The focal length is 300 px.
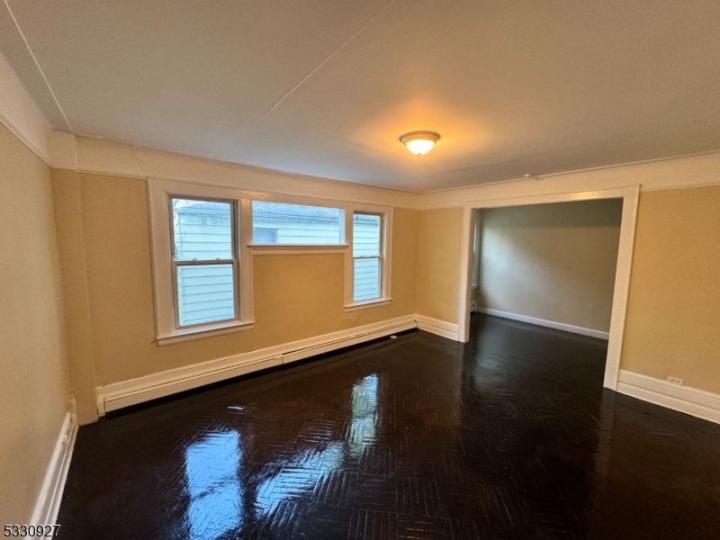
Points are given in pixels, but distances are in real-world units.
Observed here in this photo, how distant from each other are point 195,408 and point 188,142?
2650 mm

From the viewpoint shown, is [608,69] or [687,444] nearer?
[608,69]

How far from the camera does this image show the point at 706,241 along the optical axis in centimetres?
296

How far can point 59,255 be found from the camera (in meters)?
2.56

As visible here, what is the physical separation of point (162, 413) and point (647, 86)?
453 cm

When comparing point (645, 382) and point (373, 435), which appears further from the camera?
point (645, 382)

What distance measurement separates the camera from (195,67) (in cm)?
151

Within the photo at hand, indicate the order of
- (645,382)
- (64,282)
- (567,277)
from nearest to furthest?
1. (64,282)
2. (645,382)
3. (567,277)

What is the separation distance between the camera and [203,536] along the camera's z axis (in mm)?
1751

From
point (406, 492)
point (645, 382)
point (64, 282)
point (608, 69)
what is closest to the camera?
point (608, 69)

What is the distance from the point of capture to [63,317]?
8.48ft

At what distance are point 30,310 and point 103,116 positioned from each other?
1422 millimetres

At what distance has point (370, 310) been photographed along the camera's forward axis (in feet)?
17.0

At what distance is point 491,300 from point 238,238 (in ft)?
19.4

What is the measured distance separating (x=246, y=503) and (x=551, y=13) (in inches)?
120

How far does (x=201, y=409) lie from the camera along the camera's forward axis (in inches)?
120

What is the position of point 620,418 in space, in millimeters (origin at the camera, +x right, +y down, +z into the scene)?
(2645, 1512, 2998)

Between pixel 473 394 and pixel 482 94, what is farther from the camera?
pixel 473 394

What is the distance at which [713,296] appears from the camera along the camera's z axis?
2.94 m

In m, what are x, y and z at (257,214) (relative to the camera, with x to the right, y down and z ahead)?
(-1.31, -0.71, 3.79)

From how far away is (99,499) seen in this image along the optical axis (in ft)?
6.51

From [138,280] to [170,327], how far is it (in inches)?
23.4

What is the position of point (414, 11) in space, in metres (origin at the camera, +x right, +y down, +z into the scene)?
(0.20, -0.97, 1.11)
